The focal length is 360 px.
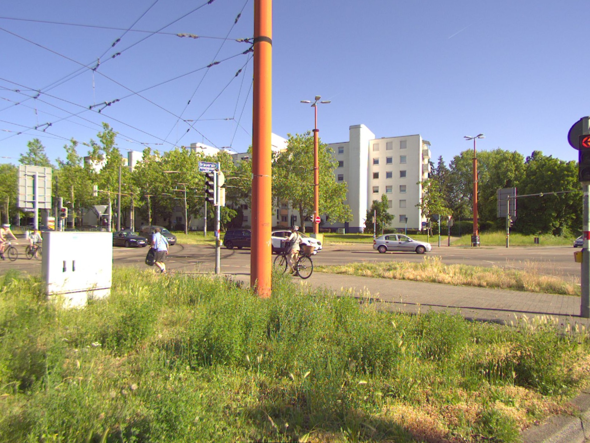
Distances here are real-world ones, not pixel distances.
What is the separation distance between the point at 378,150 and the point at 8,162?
67.0m

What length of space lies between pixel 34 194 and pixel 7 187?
143ft

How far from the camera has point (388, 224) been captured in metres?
67.6

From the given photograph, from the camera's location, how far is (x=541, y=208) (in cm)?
5819

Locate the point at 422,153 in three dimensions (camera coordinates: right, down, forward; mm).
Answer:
(25302, -13028, 73388)

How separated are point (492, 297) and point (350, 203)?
6383 centimetres

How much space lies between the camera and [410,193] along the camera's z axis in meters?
70.8

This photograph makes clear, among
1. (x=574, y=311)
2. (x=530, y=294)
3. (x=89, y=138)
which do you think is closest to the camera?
(x=574, y=311)

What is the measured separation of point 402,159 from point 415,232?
1694cm

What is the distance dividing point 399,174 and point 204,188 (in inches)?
2535

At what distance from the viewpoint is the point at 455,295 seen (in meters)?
8.40

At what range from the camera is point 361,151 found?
235 ft

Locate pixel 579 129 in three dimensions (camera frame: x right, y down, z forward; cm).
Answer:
(522, -163, 690)

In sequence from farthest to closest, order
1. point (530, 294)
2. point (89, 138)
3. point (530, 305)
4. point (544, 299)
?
1. point (89, 138)
2. point (530, 294)
3. point (544, 299)
4. point (530, 305)

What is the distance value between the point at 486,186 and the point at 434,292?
78.2 meters

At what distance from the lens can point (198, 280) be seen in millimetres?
7745

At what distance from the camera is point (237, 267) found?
1419 centimetres

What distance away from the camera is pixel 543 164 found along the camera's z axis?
5981cm

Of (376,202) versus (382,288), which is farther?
(376,202)

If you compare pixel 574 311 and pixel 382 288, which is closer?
pixel 574 311

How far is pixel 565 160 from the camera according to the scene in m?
58.6

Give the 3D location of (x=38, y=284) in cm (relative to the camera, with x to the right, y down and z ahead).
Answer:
(-453, 107, 624)
